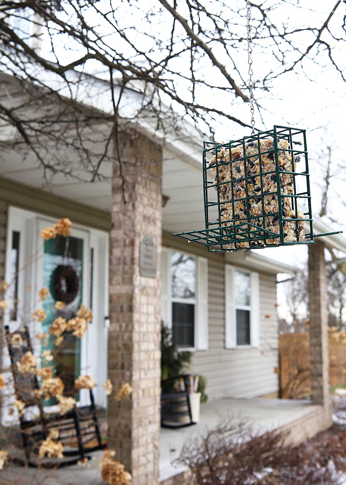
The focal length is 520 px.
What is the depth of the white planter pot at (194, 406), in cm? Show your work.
Endpoints: (195, 392), (195, 423)
Physical span ≈ 38.4 cm
Span in pixels = 423 - 392 = 31 px
Distance = focal length · physical span / span in pixels = 520 · 38.4 / 31 = 644.1 cm
